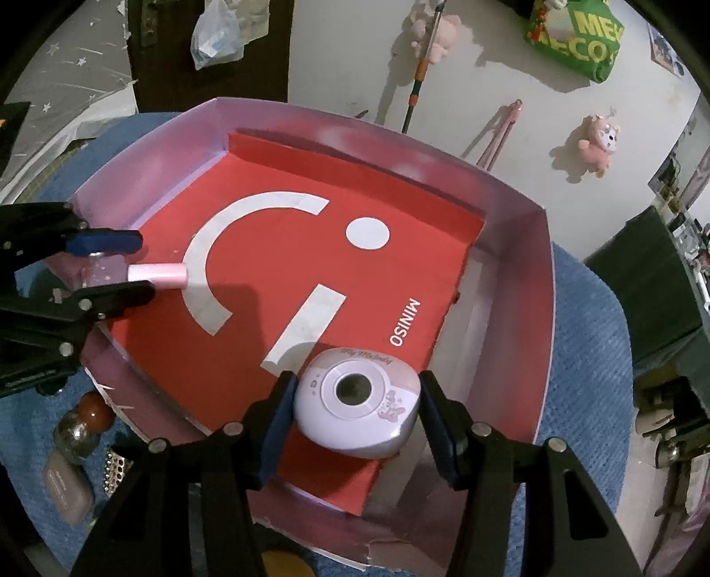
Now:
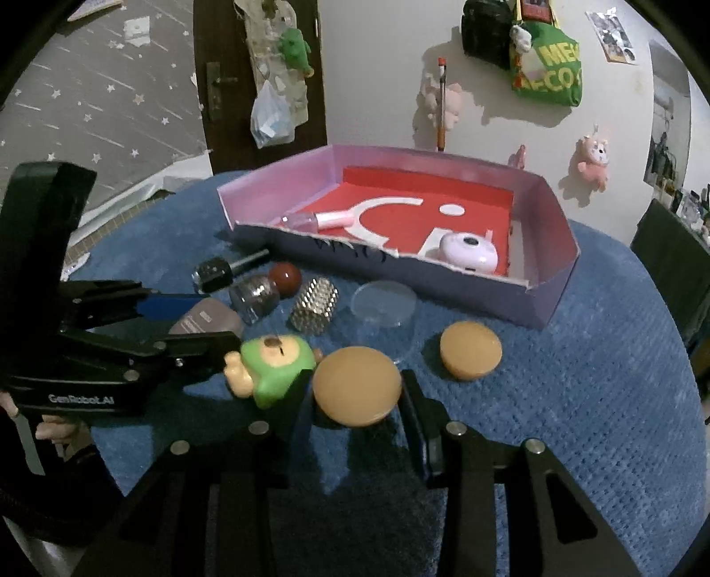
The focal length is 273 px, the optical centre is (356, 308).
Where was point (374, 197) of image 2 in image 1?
[255, 192]
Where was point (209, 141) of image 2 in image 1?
[135, 71]
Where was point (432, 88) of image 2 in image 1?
[424, 15]
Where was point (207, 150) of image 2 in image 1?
[132, 81]
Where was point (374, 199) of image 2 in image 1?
[254, 196]
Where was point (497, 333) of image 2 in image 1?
hidden
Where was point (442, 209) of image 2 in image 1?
[351, 229]
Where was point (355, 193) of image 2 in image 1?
[234, 178]
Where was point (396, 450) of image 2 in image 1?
out of view
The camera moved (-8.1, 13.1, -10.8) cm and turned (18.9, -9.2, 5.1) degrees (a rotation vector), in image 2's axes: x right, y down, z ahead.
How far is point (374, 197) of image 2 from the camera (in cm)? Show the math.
Match in image 1: (255, 192)
Lens distortion: too large to triangulate
Depth ≈ 35.1 cm
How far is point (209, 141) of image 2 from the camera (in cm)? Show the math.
Match in image 1: (135, 71)
Lens distortion: too large to triangulate
Depth ≈ 74.9 cm
